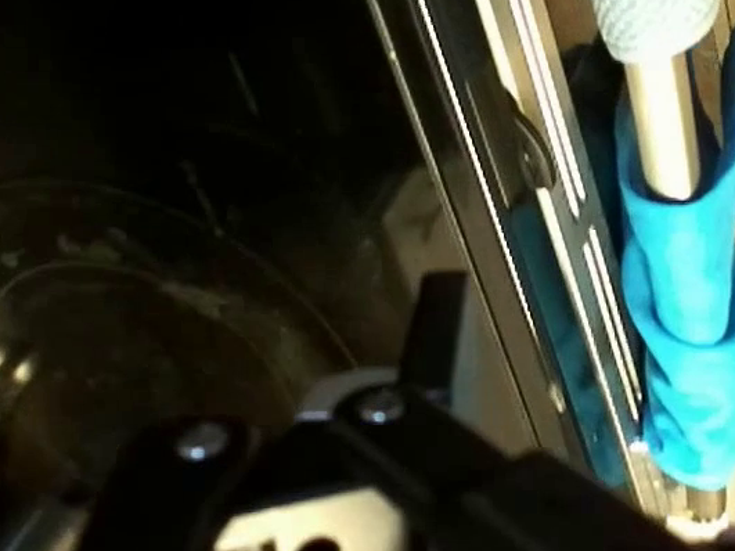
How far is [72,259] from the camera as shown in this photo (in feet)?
1.482

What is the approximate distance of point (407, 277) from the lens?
39.3 centimetres

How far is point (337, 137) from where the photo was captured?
367mm

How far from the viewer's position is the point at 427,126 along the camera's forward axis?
1.153ft

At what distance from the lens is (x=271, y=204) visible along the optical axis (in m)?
0.396

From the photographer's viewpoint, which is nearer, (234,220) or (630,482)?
(234,220)

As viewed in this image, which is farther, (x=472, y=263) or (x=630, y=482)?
(x=630, y=482)

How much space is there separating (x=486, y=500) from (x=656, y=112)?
1.076 ft

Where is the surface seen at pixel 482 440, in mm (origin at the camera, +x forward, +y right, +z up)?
(111, 13, -18)

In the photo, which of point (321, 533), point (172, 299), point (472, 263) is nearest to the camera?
point (321, 533)

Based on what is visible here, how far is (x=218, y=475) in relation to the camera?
0.355 feet

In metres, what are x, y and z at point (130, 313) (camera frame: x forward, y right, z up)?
(0.459, -0.097, -0.015)

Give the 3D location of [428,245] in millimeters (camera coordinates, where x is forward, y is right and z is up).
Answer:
(380, 23, 11)

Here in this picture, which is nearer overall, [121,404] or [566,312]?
[566,312]

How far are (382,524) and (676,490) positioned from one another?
0.436m

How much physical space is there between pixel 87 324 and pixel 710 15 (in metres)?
0.294

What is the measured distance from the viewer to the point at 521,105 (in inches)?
15.42

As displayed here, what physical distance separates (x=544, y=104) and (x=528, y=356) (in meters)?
0.105

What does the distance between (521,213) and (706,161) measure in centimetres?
10.2

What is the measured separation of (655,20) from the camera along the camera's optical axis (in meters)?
0.364

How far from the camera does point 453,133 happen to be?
13.89 inches

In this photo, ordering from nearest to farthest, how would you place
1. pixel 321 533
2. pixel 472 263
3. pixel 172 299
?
pixel 321 533 < pixel 472 263 < pixel 172 299

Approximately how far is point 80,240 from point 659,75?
0.243 meters
